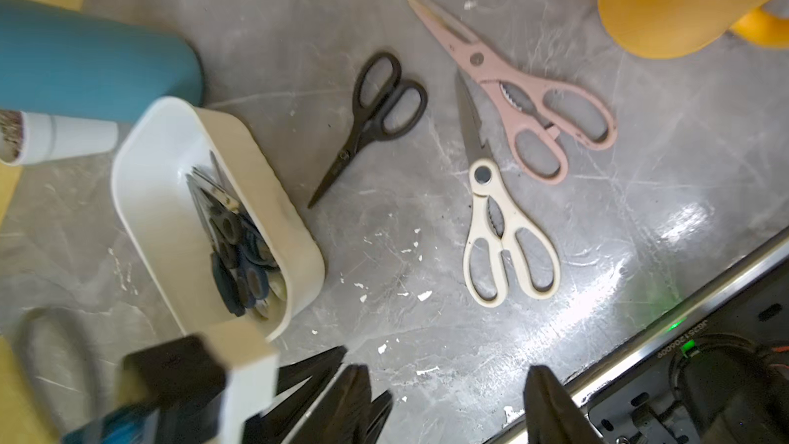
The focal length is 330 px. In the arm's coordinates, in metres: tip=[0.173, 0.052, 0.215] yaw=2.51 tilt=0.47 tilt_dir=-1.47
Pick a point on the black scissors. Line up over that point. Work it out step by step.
Black scissors: at (369, 130)
Spot straight below the gripper: (516, 226)
Offset right in the picture ≈ -0.140 m
Offset up in the picture ≈ 0.078 m
Picture right, in the arm's axes = (cos(yaw), sin(yaw)) = (cos(2.51), sin(2.51)) = (-0.807, 0.590)
Picture up, in the arm's axes = (-sin(yaw), cos(yaw)) = (-0.590, -0.807)
Move = offset right · picture right + offset up · picture up = -0.140 · (-0.807, 0.590) + 0.078 · (-0.590, -0.807) = (0.067, -0.146) m
Target = tip + move = (0.173, 0.052) + (0.067, -0.146) = (0.240, -0.094) m
Length of the move = √(0.067² + (-0.146)²) = 0.161 m
Lined up already (within 0.02 m)? 0.161 ≥ 0.02, so no
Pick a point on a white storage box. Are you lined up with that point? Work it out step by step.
White storage box: at (171, 140)
Spot straight below the gripper: (516, 226)
Offset right in the picture ≈ -0.381 m
Offset up in the picture ≈ 0.070 m
Picture right, in the arm's axes = (cos(yaw), sin(yaw)) = (cos(2.51), sin(2.51)) = (-0.807, 0.590)
Picture up, in the arm's axes = (-sin(yaw), cos(yaw)) = (-0.590, -0.807)
Move = offset right · picture right + offset up · picture up = -0.381 · (-0.807, 0.590) + 0.070 · (-0.590, -0.807) = (0.266, -0.281) m
Target = tip + move = (0.173, 0.052) + (0.266, -0.281) = (0.439, -0.229) m
Length of the move = √(0.266² + (-0.281)²) = 0.387 m
Lined up (within 0.02 m)? 0.387 ≥ 0.02, so no
